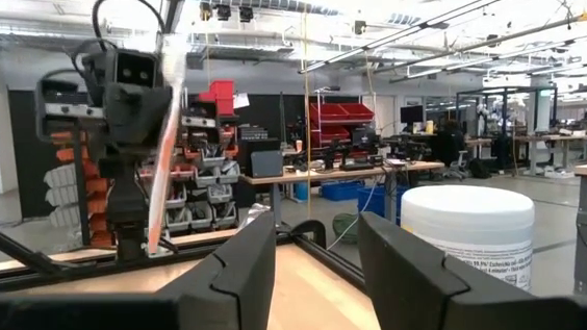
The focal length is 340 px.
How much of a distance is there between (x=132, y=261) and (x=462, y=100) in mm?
5934

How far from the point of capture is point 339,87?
5.608 meters

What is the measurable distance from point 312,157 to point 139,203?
7.405 ft

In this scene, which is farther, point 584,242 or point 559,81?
point 559,81

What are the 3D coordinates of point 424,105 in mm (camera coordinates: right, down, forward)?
(2004, -913, 5242)

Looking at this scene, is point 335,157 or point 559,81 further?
point 559,81

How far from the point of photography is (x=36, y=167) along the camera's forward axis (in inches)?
139.02

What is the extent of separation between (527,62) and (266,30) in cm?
425.9

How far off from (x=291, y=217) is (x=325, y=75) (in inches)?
110.05

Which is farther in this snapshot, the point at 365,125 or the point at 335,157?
the point at 365,125

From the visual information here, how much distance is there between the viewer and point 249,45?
5077 millimetres

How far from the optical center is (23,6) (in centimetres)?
375.6

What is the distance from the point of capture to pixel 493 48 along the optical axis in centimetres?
548.1

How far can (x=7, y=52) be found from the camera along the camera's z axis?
459.9cm

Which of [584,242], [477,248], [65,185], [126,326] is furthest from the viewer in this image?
[65,185]

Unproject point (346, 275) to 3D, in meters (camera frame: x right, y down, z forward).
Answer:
(0.095, 0.201, 0.615)

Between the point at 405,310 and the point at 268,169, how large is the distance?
2356 millimetres

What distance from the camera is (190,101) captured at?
377mm

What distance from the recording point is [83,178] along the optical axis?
2365 mm

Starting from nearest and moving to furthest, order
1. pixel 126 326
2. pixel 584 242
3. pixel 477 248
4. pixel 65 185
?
pixel 126 326, pixel 477 248, pixel 584 242, pixel 65 185

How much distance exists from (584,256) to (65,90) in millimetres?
2828

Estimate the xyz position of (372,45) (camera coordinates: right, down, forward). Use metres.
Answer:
(1.227, -1.878, 5.328)

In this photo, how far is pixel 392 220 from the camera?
318.4 centimetres
